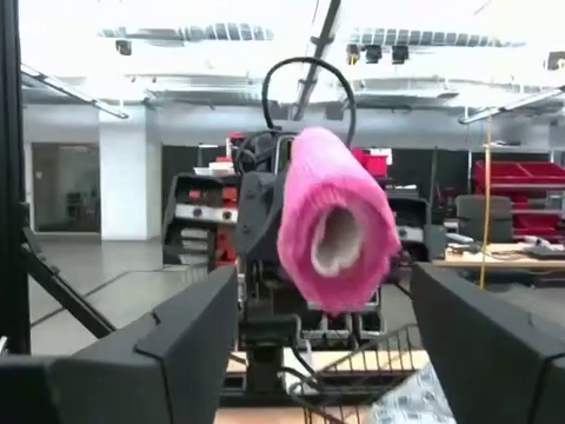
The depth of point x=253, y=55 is 13.8 feet.
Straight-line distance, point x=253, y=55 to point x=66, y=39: 6.4 feet.
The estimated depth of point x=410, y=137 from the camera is 16.0 feet.
